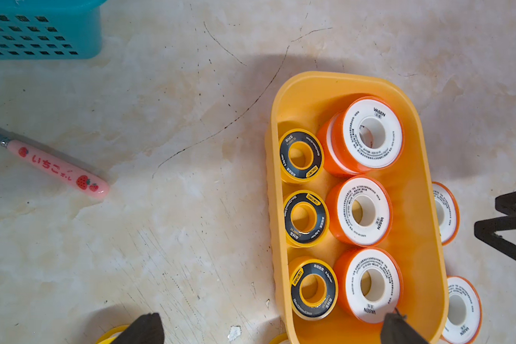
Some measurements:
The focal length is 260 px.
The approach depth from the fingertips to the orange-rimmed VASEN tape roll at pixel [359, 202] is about 18.6 centimeters.
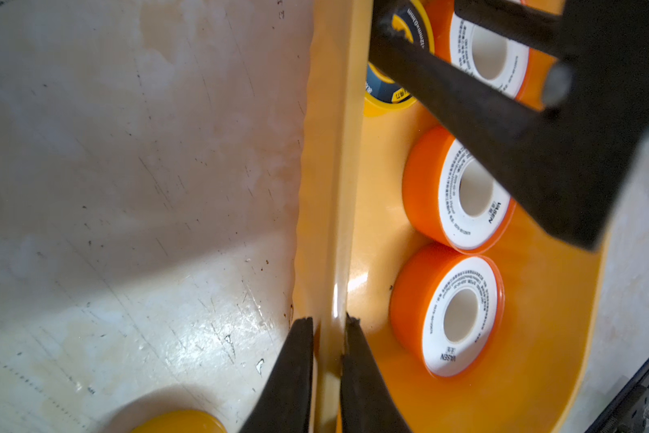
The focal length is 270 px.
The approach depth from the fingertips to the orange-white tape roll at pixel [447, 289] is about 4.8 centimeters.
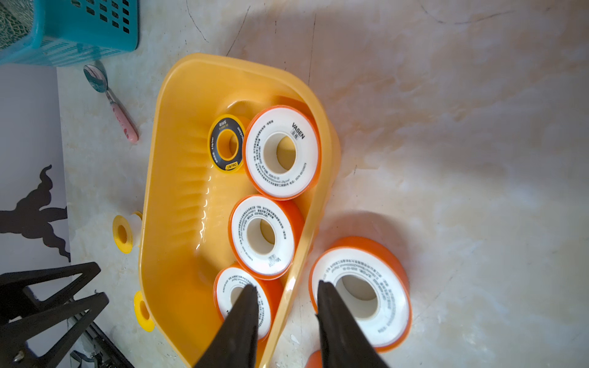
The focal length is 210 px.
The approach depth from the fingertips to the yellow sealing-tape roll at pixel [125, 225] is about 18.8 centimeters.
